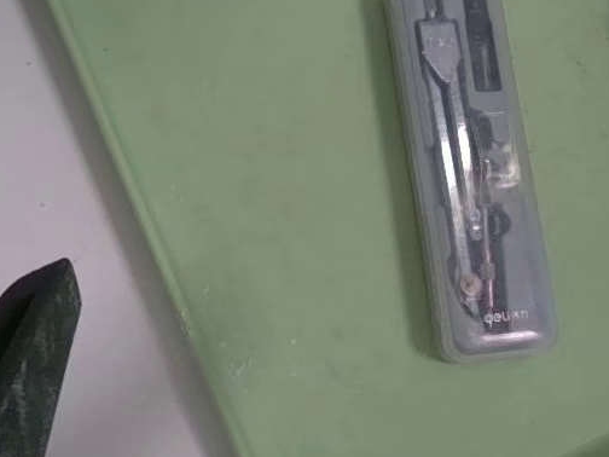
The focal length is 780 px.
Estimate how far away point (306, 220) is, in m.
0.234
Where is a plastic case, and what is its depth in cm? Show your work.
Pixel: (485, 252)
Edge pixels: (413, 166), (526, 147)
Span in the image = sqrt((526 - 413)**2 + (166 - 147)**2) = 115 px
True span ~ 3.6 cm
Depth = focal length * true span / span in the image = 780 * 3.6 / 115 = 24.4 cm
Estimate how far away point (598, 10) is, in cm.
26.7
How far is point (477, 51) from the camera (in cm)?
24.0
